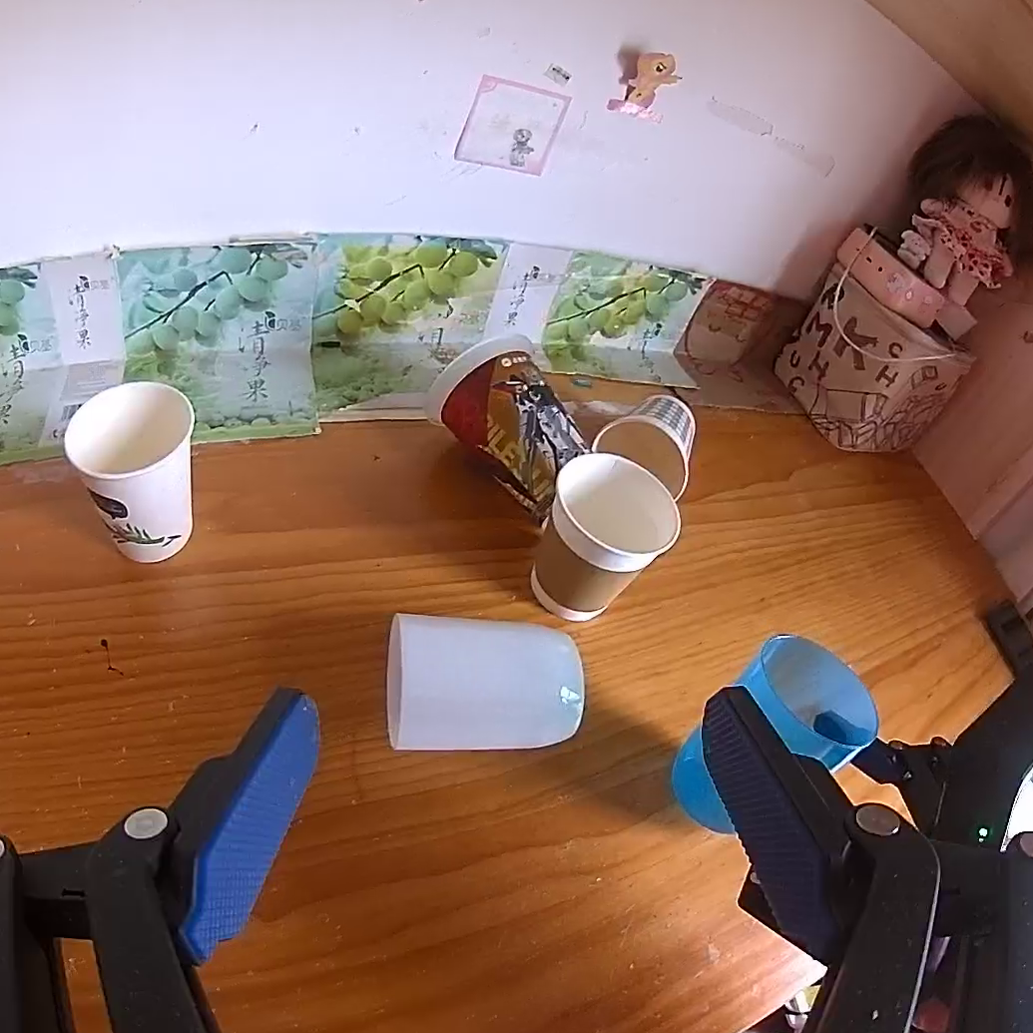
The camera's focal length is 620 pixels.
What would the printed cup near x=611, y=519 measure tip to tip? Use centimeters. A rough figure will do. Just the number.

10

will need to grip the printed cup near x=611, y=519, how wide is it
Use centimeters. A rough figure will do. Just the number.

6

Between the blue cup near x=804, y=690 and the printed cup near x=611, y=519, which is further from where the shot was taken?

printed cup

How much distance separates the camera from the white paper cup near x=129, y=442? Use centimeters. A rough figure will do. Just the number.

30

